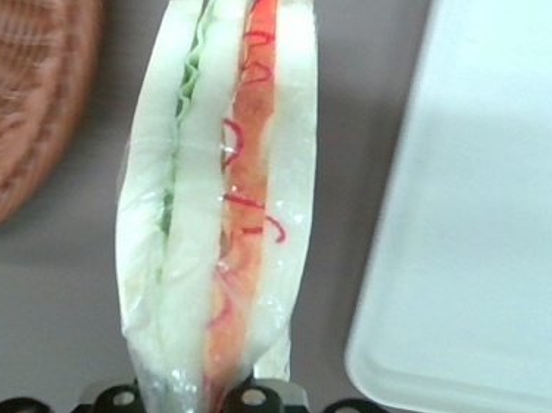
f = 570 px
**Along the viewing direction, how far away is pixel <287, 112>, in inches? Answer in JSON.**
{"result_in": 5.8}

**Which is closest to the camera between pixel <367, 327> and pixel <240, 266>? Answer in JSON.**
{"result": "pixel <240, 266>"}

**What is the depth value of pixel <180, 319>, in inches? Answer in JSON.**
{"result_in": 4.9}

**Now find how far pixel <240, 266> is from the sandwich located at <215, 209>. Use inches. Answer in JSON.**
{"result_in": 0.6}

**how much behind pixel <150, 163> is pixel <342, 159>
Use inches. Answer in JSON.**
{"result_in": 6.9}

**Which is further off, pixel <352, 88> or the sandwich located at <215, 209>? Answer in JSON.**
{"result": "pixel <352, 88>"}

